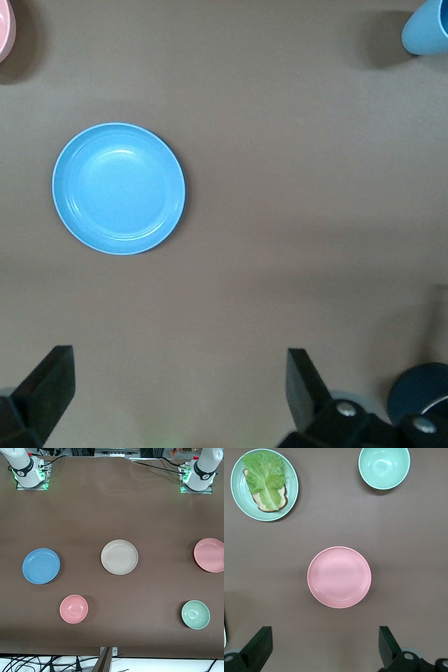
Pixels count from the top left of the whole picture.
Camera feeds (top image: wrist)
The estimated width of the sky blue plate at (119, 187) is 200 mm.
